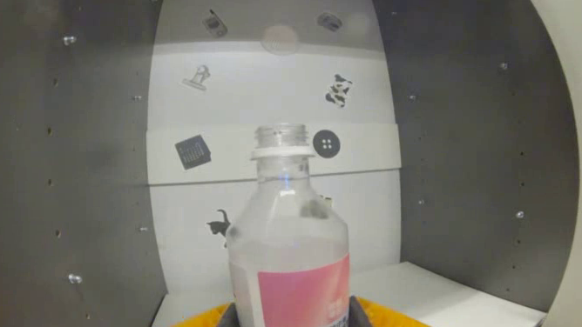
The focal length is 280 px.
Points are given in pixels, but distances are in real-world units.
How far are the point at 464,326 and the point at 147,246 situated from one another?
1.204ft

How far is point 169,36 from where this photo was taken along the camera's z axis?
356 millimetres

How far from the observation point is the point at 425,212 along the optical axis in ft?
1.18

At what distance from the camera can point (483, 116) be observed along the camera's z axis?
251mm

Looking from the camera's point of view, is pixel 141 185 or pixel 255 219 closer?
pixel 255 219

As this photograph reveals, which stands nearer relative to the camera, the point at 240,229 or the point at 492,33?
the point at 240,229

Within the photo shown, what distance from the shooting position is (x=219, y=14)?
0.38 m

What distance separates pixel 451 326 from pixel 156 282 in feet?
1.13

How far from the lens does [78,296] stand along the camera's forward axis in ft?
0.38

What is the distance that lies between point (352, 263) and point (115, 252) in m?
0.33

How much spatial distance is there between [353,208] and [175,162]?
0.861 ft

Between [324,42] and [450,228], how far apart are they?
14.46 inches

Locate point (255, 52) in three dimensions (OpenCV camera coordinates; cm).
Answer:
(-5.3, -18.9, 38.5)

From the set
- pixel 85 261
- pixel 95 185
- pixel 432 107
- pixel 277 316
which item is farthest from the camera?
pixel 432 107

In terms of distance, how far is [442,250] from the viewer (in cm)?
32.1

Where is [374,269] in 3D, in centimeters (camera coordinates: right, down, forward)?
(12.9, 18.7, 39.3)

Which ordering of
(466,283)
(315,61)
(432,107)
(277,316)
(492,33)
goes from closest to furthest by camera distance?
(277,316), (492,33), (466,283), (432,107), (315,61)

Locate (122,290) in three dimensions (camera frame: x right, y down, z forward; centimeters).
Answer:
(-14.8, 12.6, 18.8)

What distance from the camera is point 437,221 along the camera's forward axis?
33.3 centimetres

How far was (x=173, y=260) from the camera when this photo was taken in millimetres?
343

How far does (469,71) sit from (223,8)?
1.234 feet

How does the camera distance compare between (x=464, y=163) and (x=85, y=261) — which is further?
(x=464, y=163)

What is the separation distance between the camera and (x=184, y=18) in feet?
1.19
